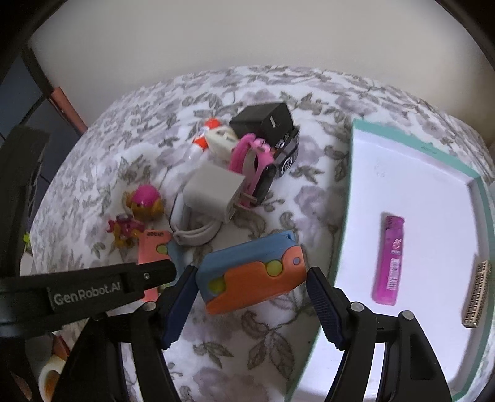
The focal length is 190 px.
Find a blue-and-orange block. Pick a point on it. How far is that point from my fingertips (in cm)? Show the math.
Where the fingertips would meet: at (252, 270), depth ≈ 12.9 cm
Blue-and-orange block: at (252, 280), depth ≈ 10.5 cm
Ahead = object depth - fingertip depth = 10.5 - 12.9 = -2.4 cm
Right of the fingertips ≈ 0.0 cm
Down from the fingertips ≈ -0.1 cm
Distance = √(ahead² + right² + down²) = √((-2.4)² + 0.0² + (-0.1)²) = 2.4 cm
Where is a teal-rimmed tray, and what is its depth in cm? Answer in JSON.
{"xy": [411, 173], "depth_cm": 16.2}
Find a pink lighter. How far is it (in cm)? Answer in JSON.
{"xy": [390, 260], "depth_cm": 12.4}
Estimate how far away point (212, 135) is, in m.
0.20
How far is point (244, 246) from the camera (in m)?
0.11
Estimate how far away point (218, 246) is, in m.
0.17
